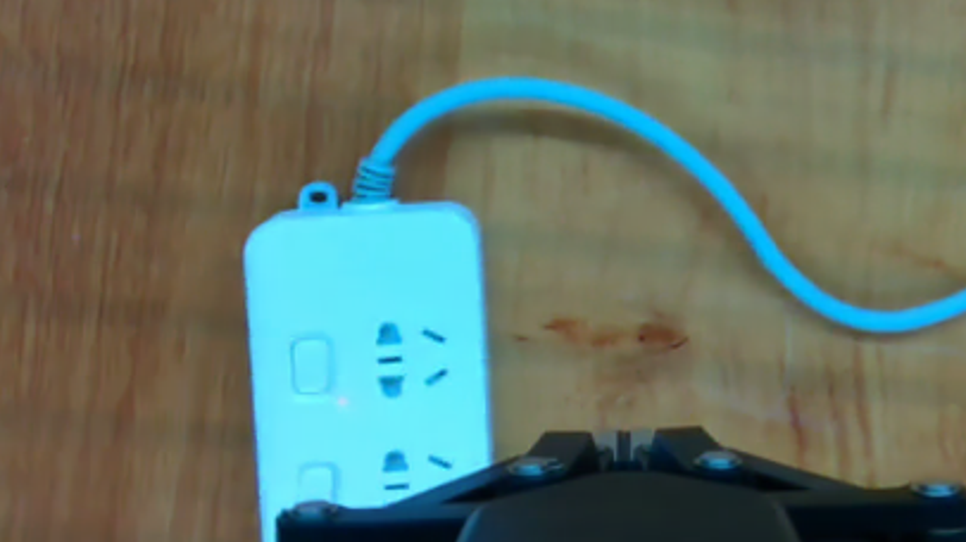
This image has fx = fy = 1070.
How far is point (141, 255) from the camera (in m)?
0.370
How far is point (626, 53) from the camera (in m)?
0.383
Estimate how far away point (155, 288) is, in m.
0.372
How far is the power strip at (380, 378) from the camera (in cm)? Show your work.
Actual span ≈ 7.5 cm
Edges: (252, 386), (487, 372)
Span in the image = √((487 - 252)² + (386 - 372)²) = 235 px
Distance from the camera = focal length × actual span / span in the image = 1070 × 7.5 / 235 = 34.1 cm
